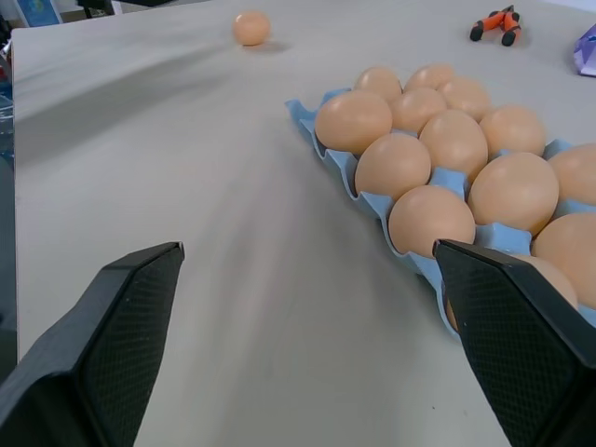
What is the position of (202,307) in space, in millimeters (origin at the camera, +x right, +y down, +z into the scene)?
(-39, 38, 161)

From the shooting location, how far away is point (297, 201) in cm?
20.3

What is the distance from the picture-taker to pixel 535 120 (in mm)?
187

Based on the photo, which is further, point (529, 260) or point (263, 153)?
point (263, 153)

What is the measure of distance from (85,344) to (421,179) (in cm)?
15.2

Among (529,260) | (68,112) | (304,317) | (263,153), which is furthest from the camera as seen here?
(68,112)

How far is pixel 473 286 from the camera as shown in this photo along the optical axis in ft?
0.268

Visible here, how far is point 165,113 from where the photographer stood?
0.300m

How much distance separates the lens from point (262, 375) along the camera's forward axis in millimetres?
137

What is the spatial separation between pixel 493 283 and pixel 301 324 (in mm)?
89

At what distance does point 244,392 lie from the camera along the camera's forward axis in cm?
13.3

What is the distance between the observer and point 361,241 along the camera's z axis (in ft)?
0.589

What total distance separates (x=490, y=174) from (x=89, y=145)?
0.272m

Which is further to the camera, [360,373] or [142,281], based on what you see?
[360,373]

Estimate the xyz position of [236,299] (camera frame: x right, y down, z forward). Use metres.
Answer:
(-0.024, 0.035, 0.162)

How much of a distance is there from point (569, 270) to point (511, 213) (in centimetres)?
3.1

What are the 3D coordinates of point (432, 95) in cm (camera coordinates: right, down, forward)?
(7.8, -6.9, 20.1)

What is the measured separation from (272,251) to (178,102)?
7.68 inches

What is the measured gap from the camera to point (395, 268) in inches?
6.63

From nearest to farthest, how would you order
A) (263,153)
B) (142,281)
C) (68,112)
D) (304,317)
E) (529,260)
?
1. (142,281)
2. (529,260)
3. (304,317)
4. (263,153)
5. (68,112)

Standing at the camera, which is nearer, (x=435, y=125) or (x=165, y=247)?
(x=165, y=247)

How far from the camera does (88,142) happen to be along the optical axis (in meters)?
0.284

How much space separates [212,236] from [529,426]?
0.504ft
